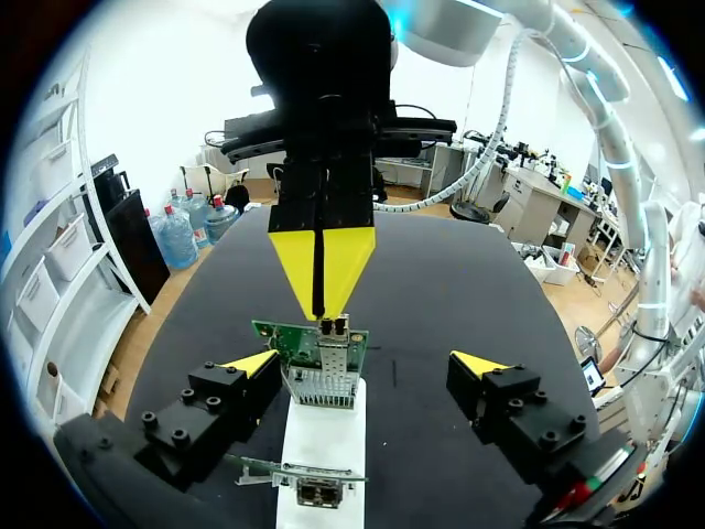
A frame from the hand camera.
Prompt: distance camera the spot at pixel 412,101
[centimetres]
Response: Approximately 210.5 cm.

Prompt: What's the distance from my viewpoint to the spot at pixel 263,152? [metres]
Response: Around 0.118 m.

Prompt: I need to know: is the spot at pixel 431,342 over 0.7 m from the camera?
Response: No.

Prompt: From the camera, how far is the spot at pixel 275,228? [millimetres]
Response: The depth is 95 mm.

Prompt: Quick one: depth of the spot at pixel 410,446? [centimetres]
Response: I'd estimate 18.3 cm.

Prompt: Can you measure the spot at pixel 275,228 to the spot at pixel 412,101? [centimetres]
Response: They're about 282.8 cm apart.

